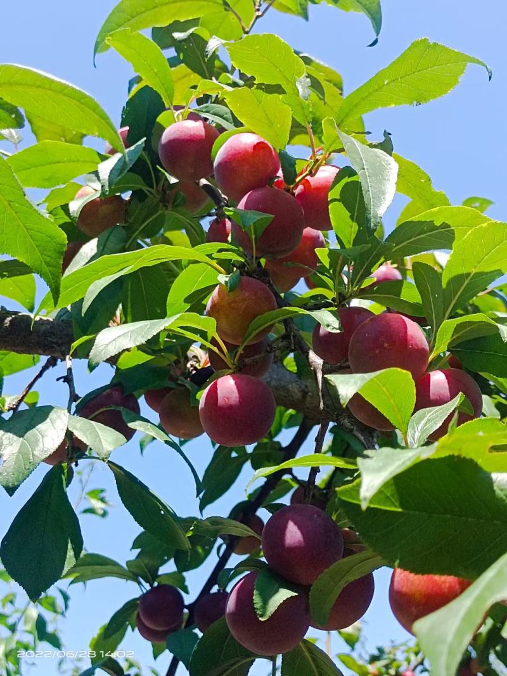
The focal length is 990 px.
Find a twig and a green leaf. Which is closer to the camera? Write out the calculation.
Twig: at (32, 383), depth: about 61.3 cm
Green leaf: at (408, 80), depth: about 50.2 cm
Comparison: 50.2 < 61.3
Closer: green leaf
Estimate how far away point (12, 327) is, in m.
0.597
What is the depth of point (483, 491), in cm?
32.9
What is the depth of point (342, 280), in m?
0.503
